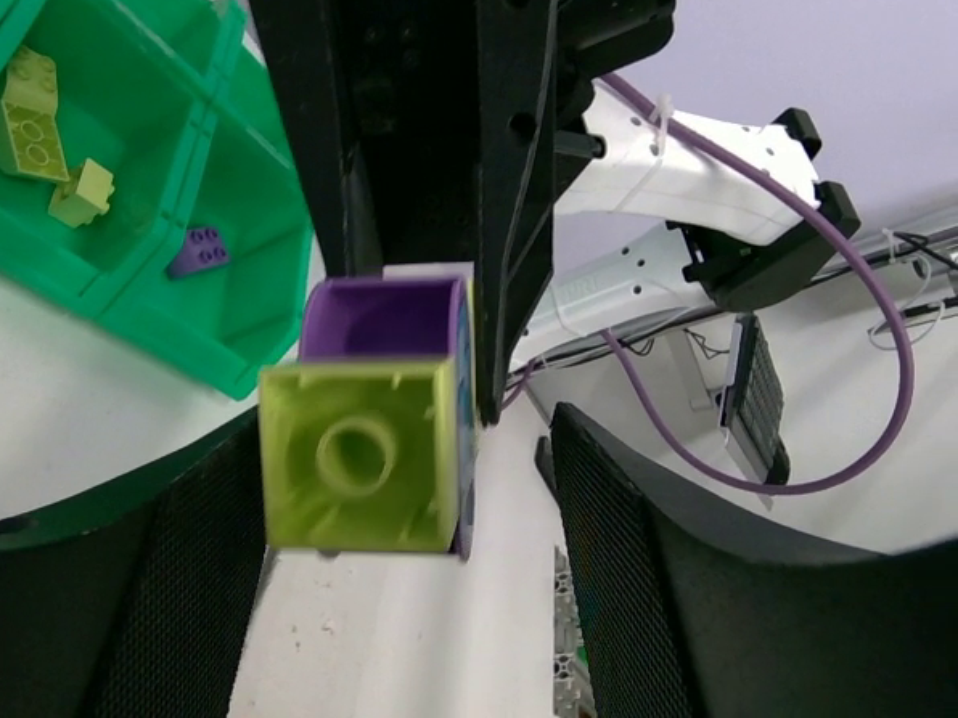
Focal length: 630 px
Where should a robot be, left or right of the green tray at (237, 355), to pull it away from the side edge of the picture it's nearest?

right

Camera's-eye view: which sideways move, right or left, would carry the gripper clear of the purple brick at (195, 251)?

right

